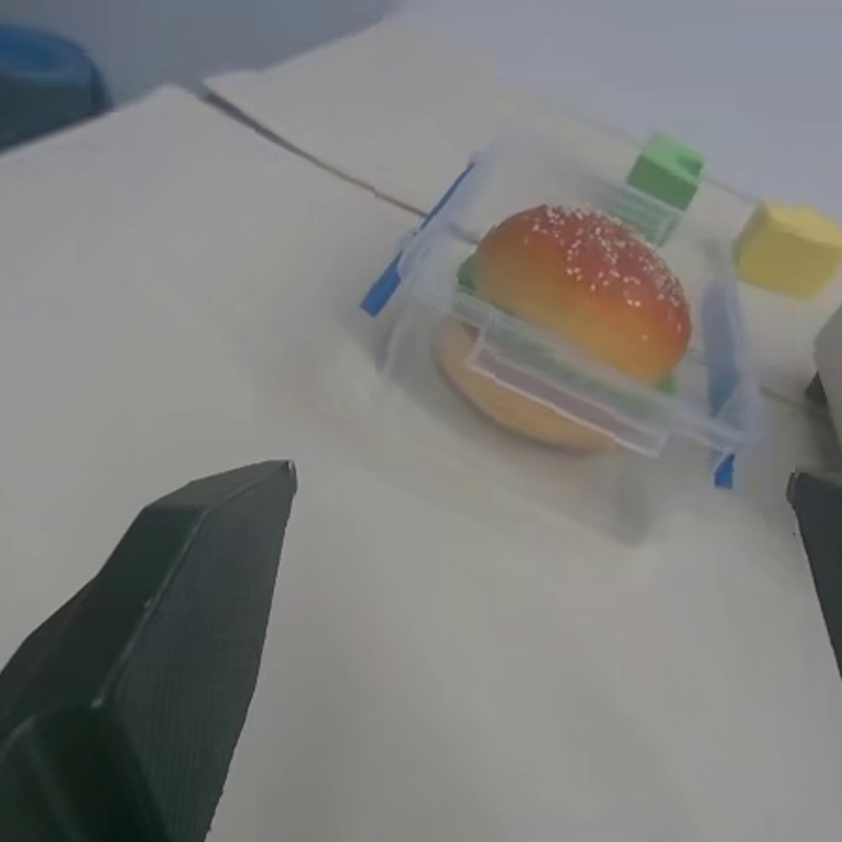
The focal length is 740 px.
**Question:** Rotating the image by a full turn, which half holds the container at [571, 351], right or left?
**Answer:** Right.

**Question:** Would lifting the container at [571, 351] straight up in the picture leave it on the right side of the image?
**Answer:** Yes.

